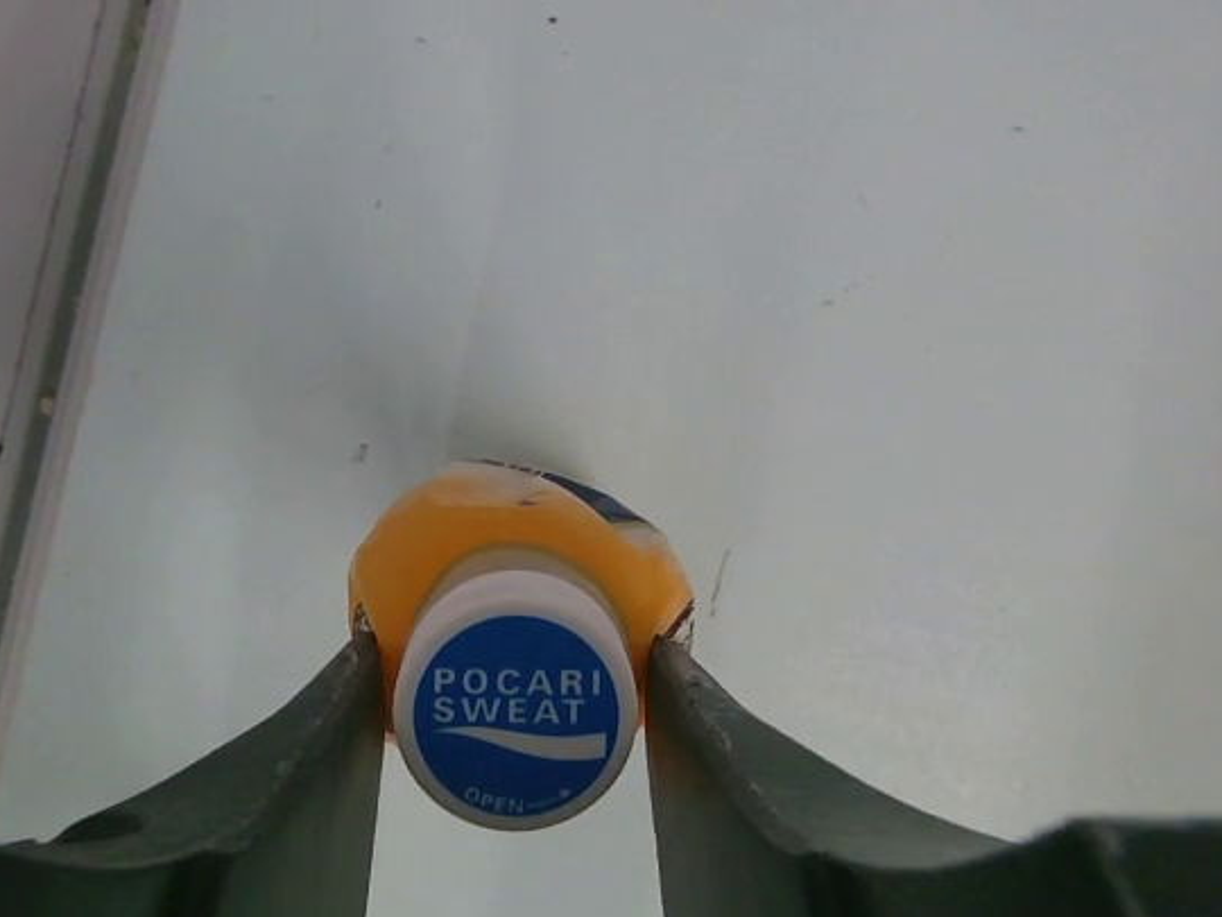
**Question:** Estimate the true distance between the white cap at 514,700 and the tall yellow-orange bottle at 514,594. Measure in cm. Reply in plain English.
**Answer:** About 1.5 centimetres apart.

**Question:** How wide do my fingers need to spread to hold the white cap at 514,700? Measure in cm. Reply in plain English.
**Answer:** Around 3.3 centimetres across.

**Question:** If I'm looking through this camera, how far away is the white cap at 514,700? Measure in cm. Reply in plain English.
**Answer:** It's 12.1 centimetres away.

